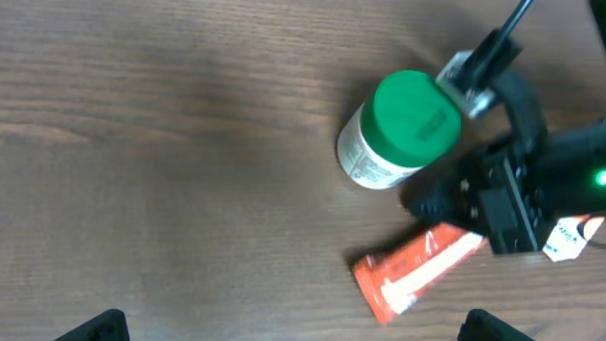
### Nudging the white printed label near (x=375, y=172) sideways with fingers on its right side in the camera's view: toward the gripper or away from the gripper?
toward the gripper

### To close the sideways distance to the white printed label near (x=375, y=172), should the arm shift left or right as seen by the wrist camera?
right

